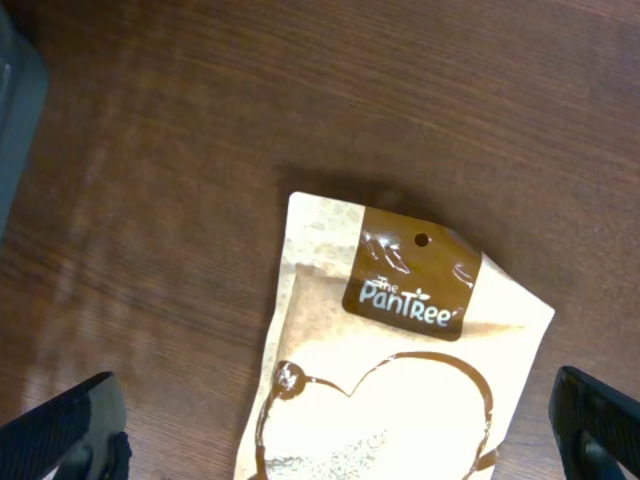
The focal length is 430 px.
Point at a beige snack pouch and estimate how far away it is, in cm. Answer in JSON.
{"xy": [406, 334], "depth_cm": 24.7}
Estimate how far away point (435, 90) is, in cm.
27.7
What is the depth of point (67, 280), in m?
0.277
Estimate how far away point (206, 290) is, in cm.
27.5
